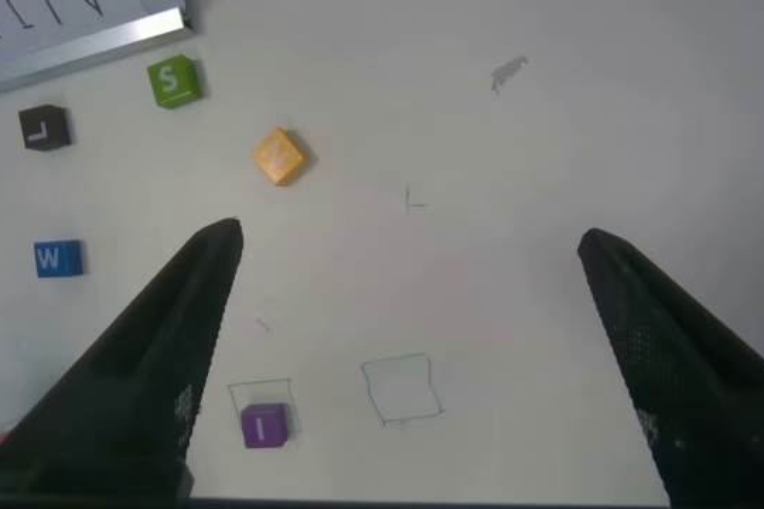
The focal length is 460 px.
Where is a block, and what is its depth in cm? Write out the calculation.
Location: (43, 122)
Edge pixels: (23, 131), (66, 124)
Size in pixels = sqrt((66 - 23)**2 + (131 - 124)**2) = 44 px
Real size ~ 3.2 cm
Depth = focal length * real size / size in pixels = 460 * 3.2 / 44 = 33.5 cm
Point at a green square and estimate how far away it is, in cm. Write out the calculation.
Location: (171, 72)
Edge pixels: (168, 60), (181, 104)
Size in pixels = sqrt((181 - 168)**2 + (104 - 60)**2) = 46 px
Real size ~ 3.2 cm
Depth = focal length * real size / size in pixels = 460 * 3.2 / 46 = 32.0 cm
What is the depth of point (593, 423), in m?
0.32
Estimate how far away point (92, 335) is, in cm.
38.1
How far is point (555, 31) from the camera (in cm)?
29.8
